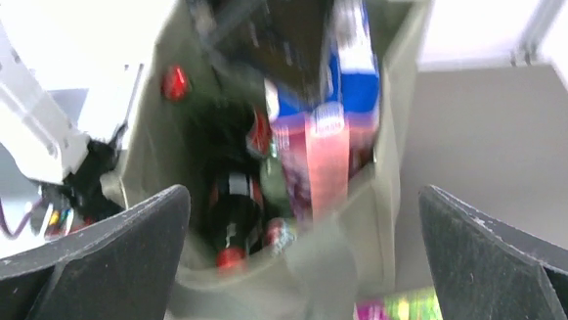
Measure the straight-line distance from the red cap at [174, 85] to the bag at [300, 288]. [centimeters] Answer in JSON.
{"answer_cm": 20.2}
What's the minimum gripper opening that fits around the red cap at [174, 85]? [centimeters] Answer in JSON.
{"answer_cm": 2.8}
The red cap at [174, 85] — depth? [centimeters] Answer in JSON.
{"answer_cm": 33.8}
